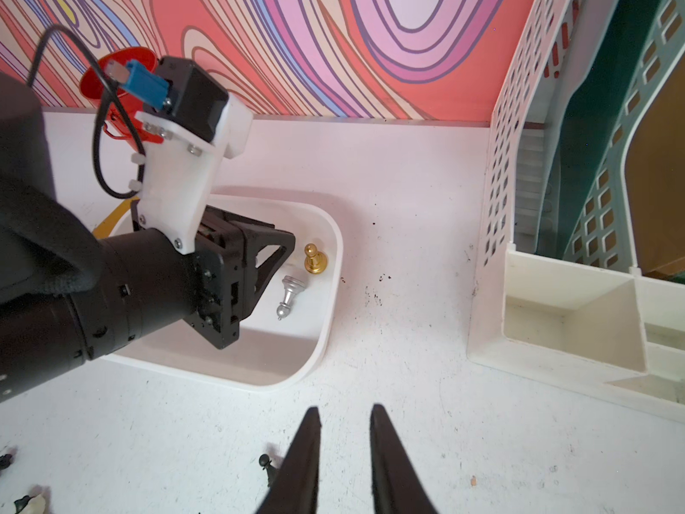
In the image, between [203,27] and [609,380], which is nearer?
[609,380]

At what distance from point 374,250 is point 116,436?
0.311m

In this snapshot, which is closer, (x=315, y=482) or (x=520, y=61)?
(x=315, y=482)

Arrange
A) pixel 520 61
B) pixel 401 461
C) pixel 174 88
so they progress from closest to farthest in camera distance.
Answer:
pixel 401 461, pixel 174 88, pixel 520 61

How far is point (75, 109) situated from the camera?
1.831ft

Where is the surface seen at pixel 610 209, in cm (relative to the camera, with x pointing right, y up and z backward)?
(22.3, 3.7, -23.4)

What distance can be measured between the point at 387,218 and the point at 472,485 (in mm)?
252

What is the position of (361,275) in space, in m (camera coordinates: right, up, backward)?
(0.021, -0.019, -0.322)

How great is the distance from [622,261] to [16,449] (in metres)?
0.563

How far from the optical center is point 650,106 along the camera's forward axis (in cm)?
21.9

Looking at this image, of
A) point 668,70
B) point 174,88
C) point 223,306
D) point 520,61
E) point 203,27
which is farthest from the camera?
point 203,27

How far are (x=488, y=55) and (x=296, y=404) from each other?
0.438 metres

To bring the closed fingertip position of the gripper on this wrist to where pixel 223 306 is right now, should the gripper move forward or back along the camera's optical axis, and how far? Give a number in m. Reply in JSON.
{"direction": "forward", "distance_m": 0.087}

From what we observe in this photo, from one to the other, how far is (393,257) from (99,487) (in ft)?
1.133

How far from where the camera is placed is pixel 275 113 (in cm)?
48.0

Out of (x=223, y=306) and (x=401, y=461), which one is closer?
(x=401, y=461)

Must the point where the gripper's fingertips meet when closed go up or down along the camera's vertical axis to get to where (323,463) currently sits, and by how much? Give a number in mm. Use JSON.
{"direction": "down", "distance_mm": 117}

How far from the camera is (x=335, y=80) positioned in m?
0.418

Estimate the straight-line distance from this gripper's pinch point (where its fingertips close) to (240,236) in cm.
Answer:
13.1

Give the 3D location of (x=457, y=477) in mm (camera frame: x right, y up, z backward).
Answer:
(95, -169, -235)

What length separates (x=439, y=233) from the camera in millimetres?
332

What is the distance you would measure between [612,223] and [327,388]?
277 mm

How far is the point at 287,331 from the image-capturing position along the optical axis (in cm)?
30.4

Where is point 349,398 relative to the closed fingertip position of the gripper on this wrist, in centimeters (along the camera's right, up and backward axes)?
(0.5, -7.3, -17.5)

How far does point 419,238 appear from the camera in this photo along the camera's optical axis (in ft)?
1.090

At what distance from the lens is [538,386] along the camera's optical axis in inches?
10.04

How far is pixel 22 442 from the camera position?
29.0cm
